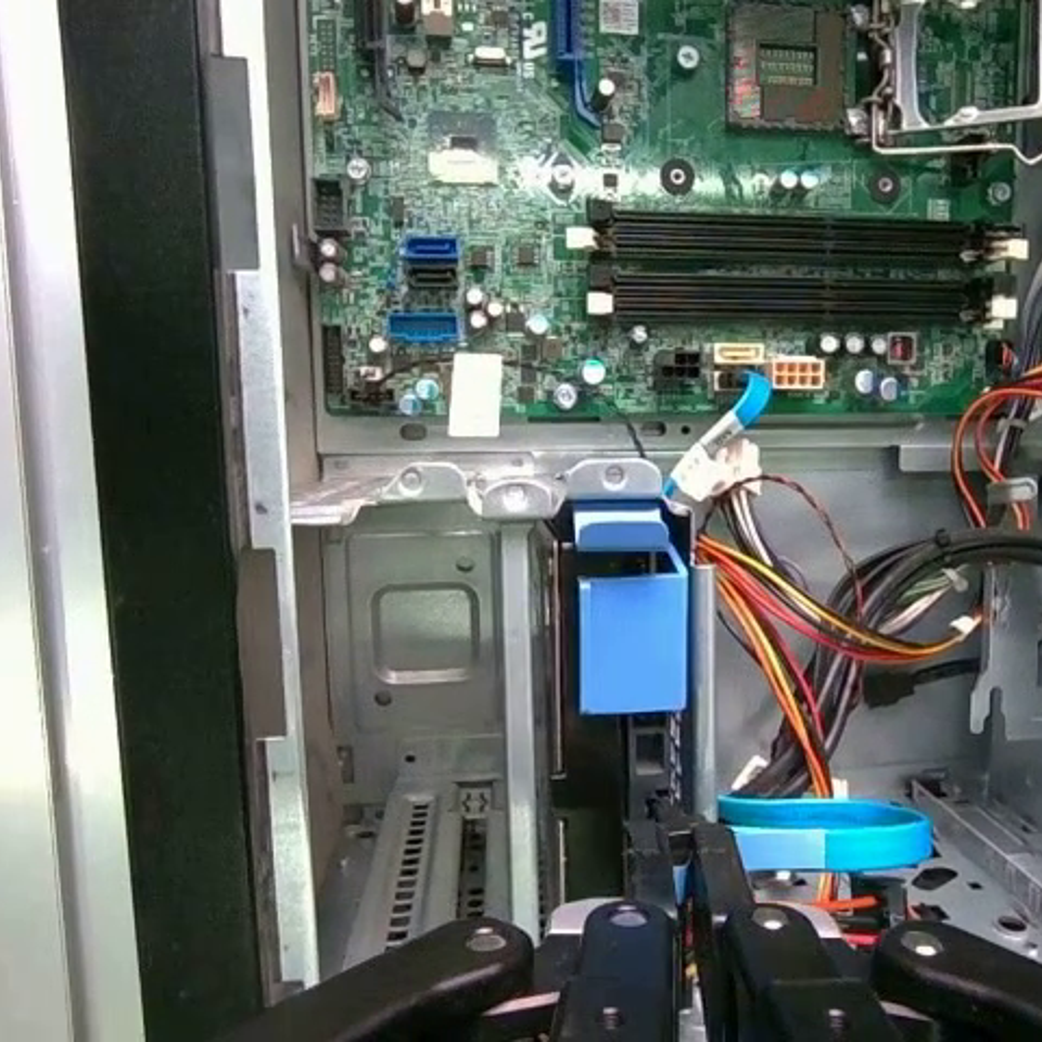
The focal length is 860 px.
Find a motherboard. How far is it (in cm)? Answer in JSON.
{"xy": [632, 200], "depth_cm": 28.7}
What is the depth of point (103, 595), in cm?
13.2
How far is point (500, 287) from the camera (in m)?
0.284
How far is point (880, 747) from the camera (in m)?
0.341
